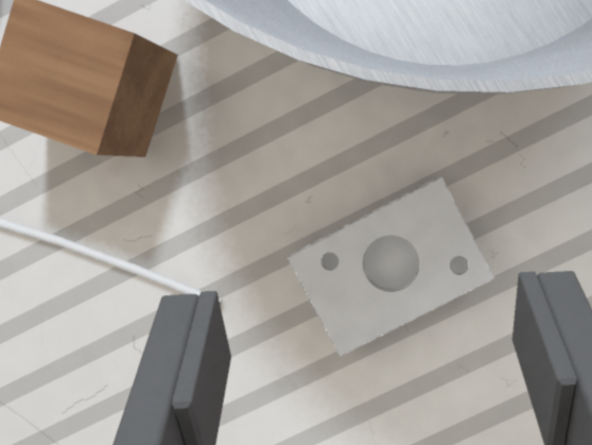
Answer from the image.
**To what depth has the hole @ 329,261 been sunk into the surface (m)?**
0.004

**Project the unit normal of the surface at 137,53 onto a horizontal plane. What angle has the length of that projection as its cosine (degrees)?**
0

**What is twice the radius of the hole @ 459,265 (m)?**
0.008

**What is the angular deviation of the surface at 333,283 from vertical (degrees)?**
90

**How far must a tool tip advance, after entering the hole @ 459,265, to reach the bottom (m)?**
0.004

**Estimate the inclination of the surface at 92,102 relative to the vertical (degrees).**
90

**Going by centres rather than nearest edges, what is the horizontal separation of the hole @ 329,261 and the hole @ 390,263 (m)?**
0.025

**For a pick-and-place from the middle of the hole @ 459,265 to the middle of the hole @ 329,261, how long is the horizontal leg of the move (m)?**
0.051

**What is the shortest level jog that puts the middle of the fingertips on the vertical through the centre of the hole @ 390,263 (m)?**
0.017

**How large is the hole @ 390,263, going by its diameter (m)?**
0.023

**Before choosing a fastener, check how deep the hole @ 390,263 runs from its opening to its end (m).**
0.008

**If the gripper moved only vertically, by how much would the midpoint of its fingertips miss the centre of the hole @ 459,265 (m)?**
0.031

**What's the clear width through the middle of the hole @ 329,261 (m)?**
0.007

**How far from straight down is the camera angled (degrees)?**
10

